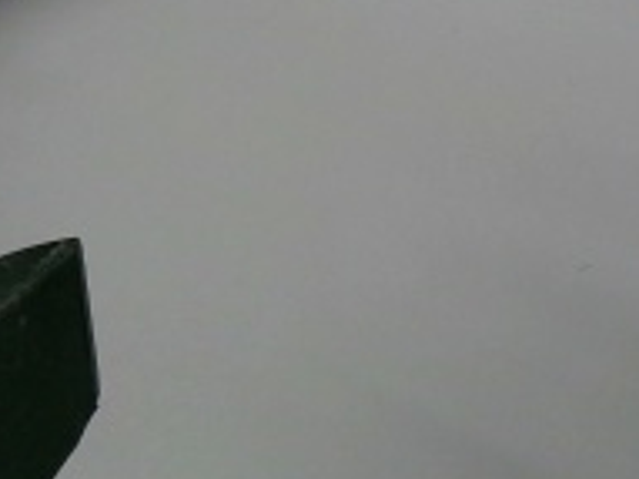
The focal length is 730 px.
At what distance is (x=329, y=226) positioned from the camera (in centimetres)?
28.0

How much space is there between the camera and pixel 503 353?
228 millimetres

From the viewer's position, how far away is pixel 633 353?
0.221m

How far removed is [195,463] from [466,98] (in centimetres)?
19.8

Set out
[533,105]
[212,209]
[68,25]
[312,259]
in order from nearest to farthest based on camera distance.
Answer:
1. [312,259]
2. [212,209]
3. [533,105]
4. [68,25]

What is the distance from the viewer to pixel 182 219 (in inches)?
11.61

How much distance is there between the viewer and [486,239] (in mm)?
264

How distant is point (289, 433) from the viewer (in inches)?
8.65

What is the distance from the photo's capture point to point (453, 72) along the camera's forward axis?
34.2 centimetres

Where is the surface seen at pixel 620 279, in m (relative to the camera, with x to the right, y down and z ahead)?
(0.103, 0.014, 0.242)

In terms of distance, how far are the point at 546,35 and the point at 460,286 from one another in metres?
0.172

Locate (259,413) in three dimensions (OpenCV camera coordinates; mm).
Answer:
(-18, 53, 226)

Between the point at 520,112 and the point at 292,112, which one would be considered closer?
the point at 520,112

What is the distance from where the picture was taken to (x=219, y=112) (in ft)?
1.133

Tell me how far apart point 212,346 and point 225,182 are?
0.084 meters

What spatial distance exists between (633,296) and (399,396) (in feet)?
0.282

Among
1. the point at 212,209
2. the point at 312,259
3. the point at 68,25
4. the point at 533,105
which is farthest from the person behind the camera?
the point at 68,25

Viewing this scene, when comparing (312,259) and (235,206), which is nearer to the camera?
(312,259)

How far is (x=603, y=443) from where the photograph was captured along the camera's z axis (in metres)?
0.202

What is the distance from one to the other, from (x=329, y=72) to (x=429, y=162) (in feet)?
0.285

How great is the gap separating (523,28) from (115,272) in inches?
9.12

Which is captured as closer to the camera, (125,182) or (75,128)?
(125,182)

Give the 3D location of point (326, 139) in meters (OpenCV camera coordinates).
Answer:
(0.003, -0.044, 0.319)
